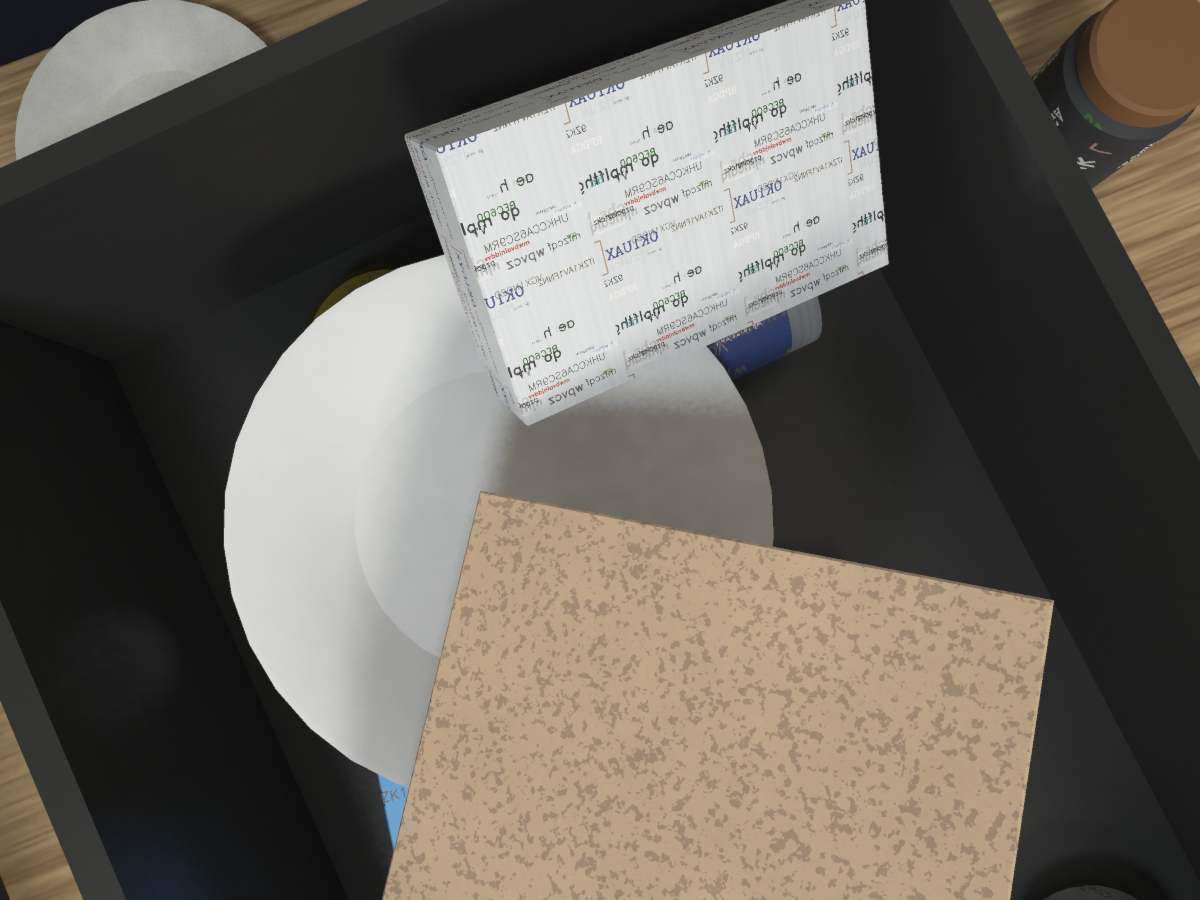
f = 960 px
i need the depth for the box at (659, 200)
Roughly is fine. 34 centimeters.
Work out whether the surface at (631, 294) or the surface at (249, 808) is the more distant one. The surface at (249, 808).
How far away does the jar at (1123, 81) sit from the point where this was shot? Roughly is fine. 40 centimeters.
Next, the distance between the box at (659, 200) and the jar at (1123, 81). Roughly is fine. 22 centimeters.
